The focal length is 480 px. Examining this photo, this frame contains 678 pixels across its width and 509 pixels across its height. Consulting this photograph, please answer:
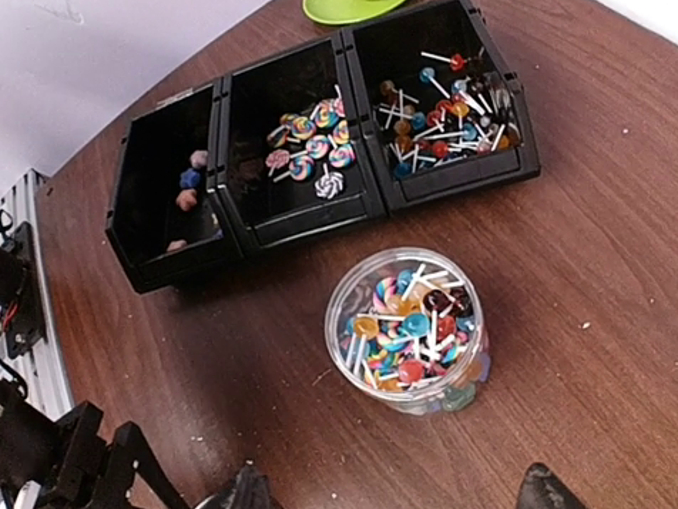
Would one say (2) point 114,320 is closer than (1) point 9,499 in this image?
No

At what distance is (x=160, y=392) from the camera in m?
0.40

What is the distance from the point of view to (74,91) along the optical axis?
61.3cm

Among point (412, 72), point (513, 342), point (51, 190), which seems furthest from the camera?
point (51, 190)

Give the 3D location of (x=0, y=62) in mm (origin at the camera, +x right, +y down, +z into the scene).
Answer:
(-474, -254, 520)

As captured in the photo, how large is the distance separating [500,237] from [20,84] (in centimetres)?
65.6

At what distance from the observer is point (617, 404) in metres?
0.27

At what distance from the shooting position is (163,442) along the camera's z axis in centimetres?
37.7

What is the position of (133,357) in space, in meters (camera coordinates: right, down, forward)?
(-0.197, 0.098, 0.427)

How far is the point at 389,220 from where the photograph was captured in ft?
1.30

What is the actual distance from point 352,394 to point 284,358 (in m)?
0.06

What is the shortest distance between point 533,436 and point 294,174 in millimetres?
300

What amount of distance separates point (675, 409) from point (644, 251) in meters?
0.12

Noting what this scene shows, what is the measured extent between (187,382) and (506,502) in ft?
0.89

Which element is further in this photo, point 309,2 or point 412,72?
point 309,2

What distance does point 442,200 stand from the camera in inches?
14.00

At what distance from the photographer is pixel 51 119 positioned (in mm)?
623

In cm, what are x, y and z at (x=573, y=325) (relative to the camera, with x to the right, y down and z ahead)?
(16.2, 5.1, 30.7)

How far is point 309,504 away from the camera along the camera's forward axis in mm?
316

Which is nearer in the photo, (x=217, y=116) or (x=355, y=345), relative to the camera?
(x=355, y=345)

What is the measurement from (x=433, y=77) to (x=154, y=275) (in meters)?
0.32

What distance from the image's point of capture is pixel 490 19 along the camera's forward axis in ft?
1.52

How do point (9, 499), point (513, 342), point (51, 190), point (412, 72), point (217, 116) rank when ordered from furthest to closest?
point (51, 190) > point (412, 72) > point (217, 116) > point (513, 342) > point (9, 499)
